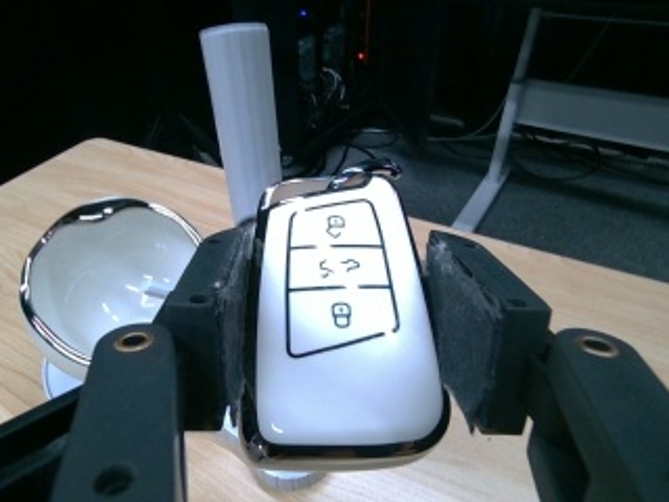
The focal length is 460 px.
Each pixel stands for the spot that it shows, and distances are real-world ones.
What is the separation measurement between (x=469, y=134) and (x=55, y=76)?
1.56 metres

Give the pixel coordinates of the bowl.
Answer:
[103, 272]

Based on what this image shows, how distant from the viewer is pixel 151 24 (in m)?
1.34

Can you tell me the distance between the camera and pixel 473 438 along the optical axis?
1.010 ft

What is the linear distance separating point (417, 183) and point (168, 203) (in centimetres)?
137.8

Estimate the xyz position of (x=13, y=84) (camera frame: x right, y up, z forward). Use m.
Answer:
(-0.838, 0.435, 1.119)

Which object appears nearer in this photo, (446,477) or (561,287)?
(446,477)

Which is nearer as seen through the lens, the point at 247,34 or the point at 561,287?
the point at 247,34

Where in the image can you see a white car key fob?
[343, 314]

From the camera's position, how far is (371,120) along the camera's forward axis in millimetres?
2073

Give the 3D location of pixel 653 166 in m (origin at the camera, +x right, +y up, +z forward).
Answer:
(1.237, 0.330, 1.857)

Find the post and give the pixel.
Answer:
(241, 103)

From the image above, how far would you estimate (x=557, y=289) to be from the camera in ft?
1.35

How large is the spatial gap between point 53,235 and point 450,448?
0.30m

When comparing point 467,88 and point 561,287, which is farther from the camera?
point 467,88

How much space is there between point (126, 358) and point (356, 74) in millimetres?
2049

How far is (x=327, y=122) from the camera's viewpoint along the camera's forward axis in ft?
6.15

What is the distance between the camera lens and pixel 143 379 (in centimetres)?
5.9

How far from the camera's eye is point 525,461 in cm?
29.6

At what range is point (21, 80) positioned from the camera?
3.721ft
